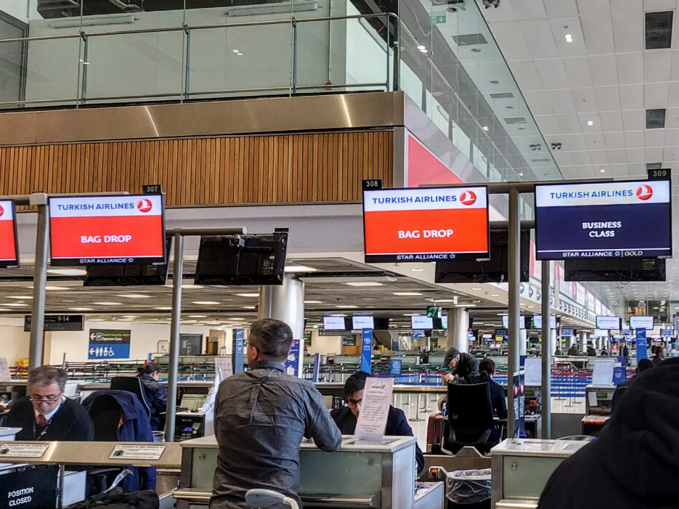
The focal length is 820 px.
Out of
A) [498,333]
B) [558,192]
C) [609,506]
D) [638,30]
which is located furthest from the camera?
[498,333]

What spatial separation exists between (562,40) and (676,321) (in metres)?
30.1

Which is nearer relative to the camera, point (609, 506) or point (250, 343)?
point (609, 506)

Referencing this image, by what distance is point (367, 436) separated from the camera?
374 centimetres

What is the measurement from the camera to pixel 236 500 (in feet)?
10.3

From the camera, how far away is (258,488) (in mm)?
3121

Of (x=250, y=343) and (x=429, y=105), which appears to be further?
(x=429, y=105)

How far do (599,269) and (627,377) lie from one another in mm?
7385

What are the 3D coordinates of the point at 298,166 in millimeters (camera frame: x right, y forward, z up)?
(-474, 9371, 1006)

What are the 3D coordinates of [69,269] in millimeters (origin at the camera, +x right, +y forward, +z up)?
(-3971, 12006, -213)

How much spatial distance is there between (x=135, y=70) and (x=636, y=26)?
22.0 feet

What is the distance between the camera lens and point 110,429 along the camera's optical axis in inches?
228

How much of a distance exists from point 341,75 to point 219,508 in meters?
6.73

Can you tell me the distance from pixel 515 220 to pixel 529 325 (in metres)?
21.1

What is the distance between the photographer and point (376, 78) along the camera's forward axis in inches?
357

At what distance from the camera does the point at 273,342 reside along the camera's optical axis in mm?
3355

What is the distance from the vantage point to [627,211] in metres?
4.96

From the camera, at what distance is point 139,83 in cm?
1000

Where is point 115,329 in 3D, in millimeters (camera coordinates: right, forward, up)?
(-9149, 33424, -3059)

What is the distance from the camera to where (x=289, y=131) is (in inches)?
369

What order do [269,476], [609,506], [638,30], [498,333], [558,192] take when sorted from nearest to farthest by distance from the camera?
[609,506]
[269,476]
[558,192]
[638,30]
[498,333]

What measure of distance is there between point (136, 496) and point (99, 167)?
264 inches

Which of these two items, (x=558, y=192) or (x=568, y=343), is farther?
(x=568, y=343)
